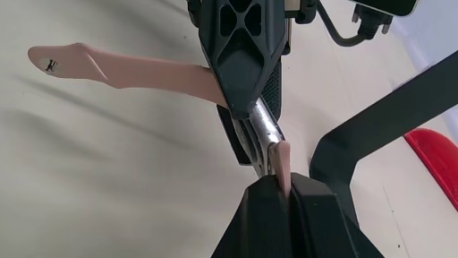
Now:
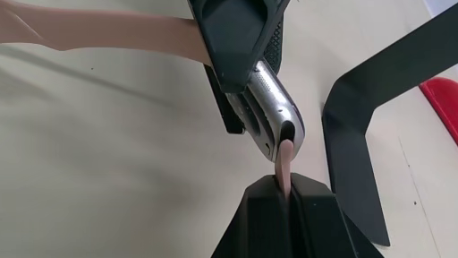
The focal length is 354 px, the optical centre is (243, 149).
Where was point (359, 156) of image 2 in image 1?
[343, 204]
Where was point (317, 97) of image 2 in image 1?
[304, 152]
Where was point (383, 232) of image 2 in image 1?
out of view
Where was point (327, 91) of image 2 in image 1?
[314, 147]
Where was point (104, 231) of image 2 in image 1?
out of view
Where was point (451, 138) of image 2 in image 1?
[436, 184]
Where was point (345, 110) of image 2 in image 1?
[330, 163]
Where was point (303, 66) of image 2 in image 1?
[293, 125]
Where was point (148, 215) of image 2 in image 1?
[162, 257]
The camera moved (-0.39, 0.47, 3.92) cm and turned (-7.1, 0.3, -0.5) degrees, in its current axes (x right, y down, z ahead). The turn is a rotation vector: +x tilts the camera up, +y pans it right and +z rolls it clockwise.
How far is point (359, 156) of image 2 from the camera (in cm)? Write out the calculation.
Same point in image 1: (343, 204)
Lens distortion: small
With the camera's turn undone = (343, 204) rotated by (7.1, -0.3, 0.5) degrees = (340, 161)
Parallax in x = 340 − 359 = -19 px
Pixels from centre = 340 − 243 = 97 px
Depth = (focal length × move right − pixels from centre × move ahead) / parallax = (354 × (-0.39) − 97 × 3.92) / (-19) = (-138.06 − 380.24) / (-19) = -518.3 / (-19) = 27.3 cm
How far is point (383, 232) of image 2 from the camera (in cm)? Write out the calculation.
Same point in image 1: out of view, so can't triangulate
Depth by eye ≈ 24.6 cm
